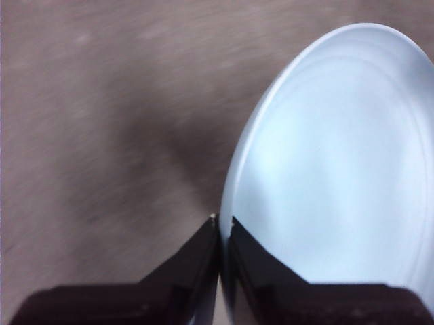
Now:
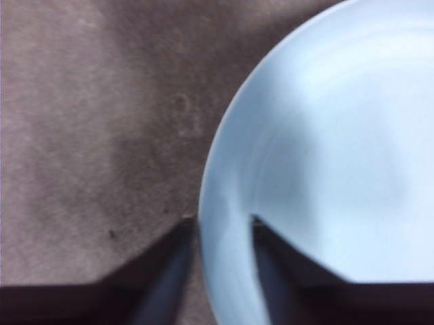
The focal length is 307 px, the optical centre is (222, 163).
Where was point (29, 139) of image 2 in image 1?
[46, 171]
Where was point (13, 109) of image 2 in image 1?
[37, 156]
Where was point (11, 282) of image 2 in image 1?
[32, 254]
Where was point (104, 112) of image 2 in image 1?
[90, 154]
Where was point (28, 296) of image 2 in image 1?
on the gripper
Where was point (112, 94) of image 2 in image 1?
[95, 144]
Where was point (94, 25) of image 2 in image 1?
[84, 111]
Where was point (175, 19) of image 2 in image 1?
[128, 107]
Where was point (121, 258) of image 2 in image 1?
on the gripper
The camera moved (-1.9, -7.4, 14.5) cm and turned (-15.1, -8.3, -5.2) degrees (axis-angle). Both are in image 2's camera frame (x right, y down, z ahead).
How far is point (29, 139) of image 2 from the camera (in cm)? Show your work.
In image 1: (46, 171)
Lens distortion: small
Without the rotation = (46, 171) rotated by (15.1, 8.3, 5.2) degrees = (100, 77)
Disparity in x = 100 - 29 = 71 px
Pixels from centre = 100 - 222 = -122 px
Depth = (focal length × move right - pixels from centre × move ahead) / disparity = (307 × (-1.9) - (-122) × 14.5) / 71 = (-583.3 - (-1769)) / 71 = 1185.7 / 71 = 16.7 cm
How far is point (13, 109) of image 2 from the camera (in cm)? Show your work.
In image 1: (37, 156)
Lens distortion: small
Without the rotation = (37, 156) rotated by (15.1, 8.3, 5.2) degrees = (91, 61)
Disparity in x = 91 - 13 = 78 px
Pixels from centre = 91 - 222 = -131 px
Depth = (focal length × move right - pixels from centre × move ahead) / disparity = (307 × (-1.9) - (-131) × 14.5) / 78 = (-583.3 - (-1899.5)) / 78 = 1316.2 / 78 = 16.9 cm
